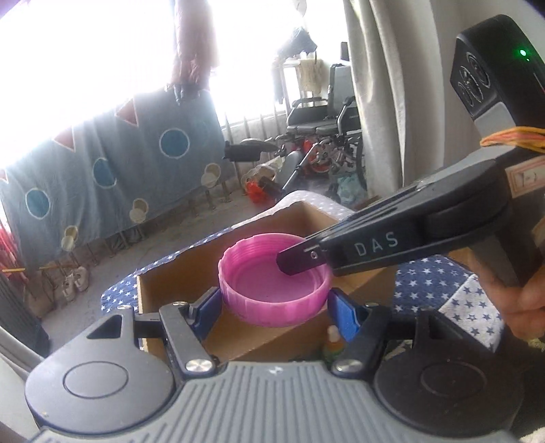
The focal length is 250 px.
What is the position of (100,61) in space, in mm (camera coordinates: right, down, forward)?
(-1255, -1224, 1191)

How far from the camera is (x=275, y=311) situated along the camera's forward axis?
0.371 ft

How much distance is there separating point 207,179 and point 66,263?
1.320m

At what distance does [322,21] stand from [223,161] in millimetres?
1492

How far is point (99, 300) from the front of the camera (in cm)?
123.9

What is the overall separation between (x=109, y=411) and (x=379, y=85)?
4.047ft

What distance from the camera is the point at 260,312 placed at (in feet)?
0.377

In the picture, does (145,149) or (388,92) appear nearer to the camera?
(388,92)

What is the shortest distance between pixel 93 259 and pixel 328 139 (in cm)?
187.5

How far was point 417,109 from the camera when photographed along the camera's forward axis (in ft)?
2.882

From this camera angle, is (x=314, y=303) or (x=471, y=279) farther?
(x=471, y=279)

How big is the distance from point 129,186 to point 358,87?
154.6 cm

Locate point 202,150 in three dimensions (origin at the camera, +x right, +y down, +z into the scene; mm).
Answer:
(-521, -585, 1725)

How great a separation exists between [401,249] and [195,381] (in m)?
0.082

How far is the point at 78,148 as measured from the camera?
48.50 inches

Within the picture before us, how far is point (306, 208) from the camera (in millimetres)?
441

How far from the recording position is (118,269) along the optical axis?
1488 millimetres

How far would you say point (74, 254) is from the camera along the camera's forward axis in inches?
58.09

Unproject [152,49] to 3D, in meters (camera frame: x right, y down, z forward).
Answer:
(-0.864, -1.283, 1.290)

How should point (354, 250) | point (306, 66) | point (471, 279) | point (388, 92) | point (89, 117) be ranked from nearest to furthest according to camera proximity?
point (354, 250), point (471, 279), point (388, 92), point (89, 117), point (306, 66)

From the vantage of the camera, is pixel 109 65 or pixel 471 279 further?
pixel 109 65

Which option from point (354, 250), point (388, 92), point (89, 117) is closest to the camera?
point (354, 250)

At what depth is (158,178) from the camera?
1.622m
